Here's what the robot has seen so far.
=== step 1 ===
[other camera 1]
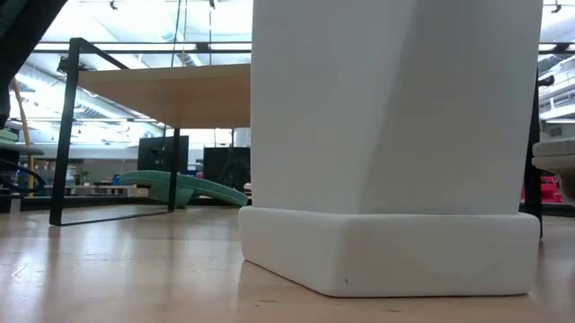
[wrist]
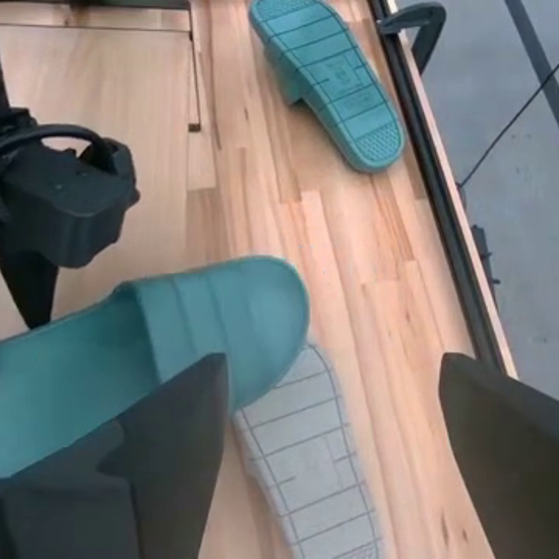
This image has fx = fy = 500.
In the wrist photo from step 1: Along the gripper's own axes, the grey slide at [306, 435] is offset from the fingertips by 0.00 m left, 0.23 m down and 0.27 m forward.
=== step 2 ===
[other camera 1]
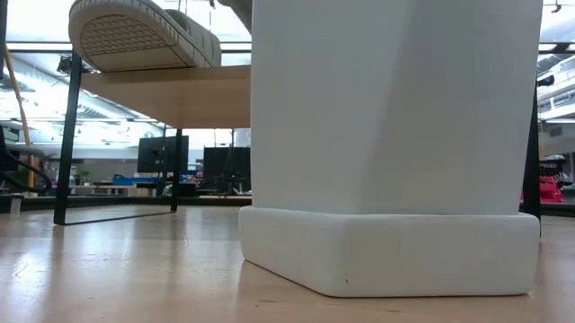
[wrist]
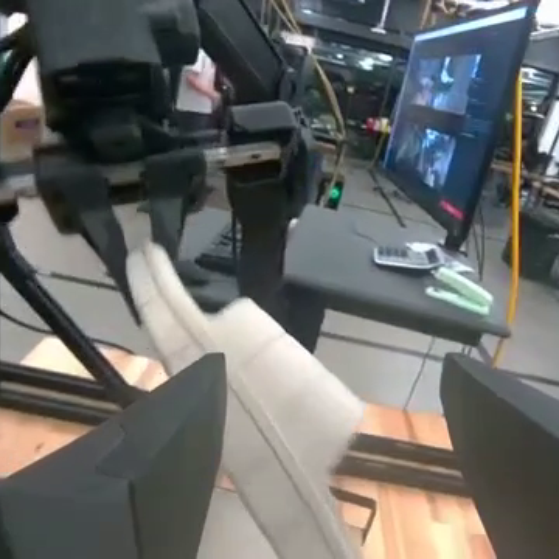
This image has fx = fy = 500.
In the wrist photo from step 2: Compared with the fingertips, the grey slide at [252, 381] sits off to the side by 0.03 m left.
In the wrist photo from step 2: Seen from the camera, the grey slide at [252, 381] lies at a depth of 0.20 m.
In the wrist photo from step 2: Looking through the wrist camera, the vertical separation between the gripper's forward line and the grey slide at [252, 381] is 0.05 m down.
